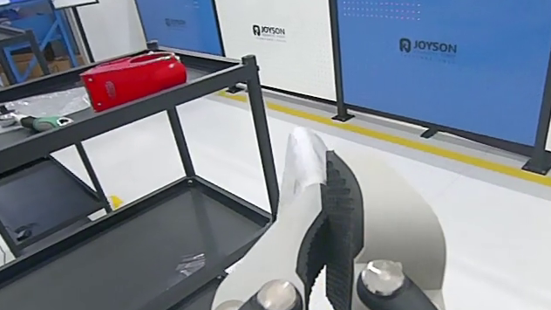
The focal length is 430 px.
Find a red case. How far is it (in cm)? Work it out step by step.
Location: (117, 82)
Edges: (128, 58), (141, 98)
Size in the image = sqrt((141 - 128)^2 + (98 - 58)^2) = 42 px
Actual size: about 6.6 cm
Depth = focal length * actual size / size in the image = 430 * 6.6 / 42 = 67.6 cm
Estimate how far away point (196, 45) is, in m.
3.689
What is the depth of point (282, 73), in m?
3.246
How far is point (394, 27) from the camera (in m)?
2.529
